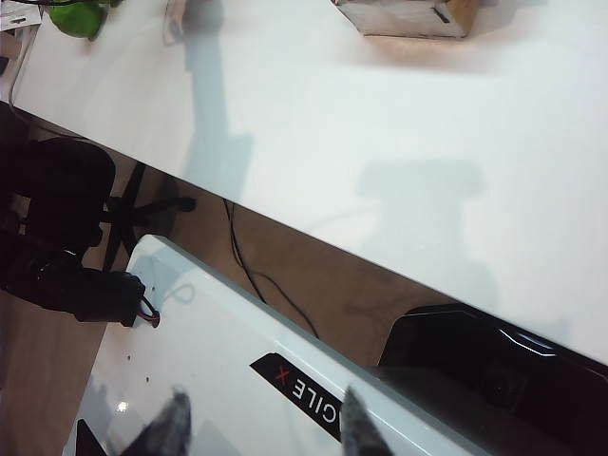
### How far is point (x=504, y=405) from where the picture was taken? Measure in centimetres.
84.7

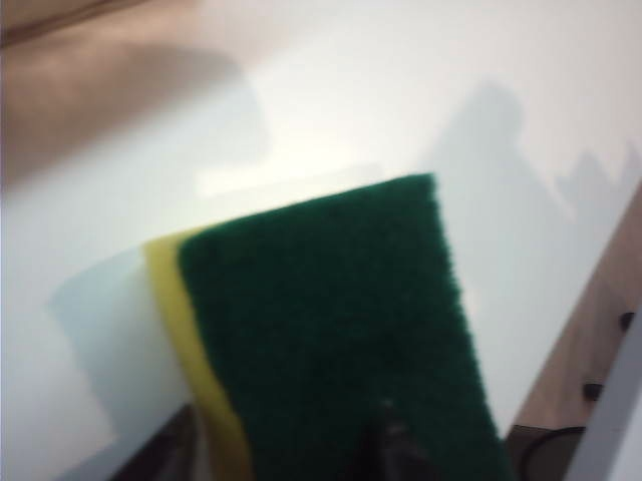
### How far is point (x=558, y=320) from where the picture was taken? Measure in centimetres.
18.4

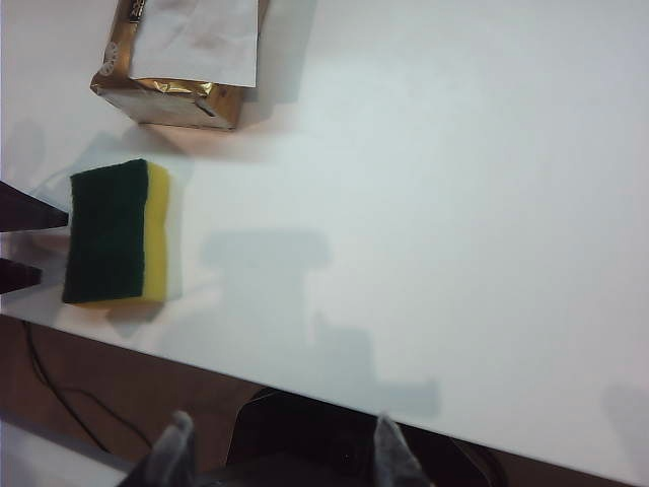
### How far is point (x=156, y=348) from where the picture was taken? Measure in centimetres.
33.9

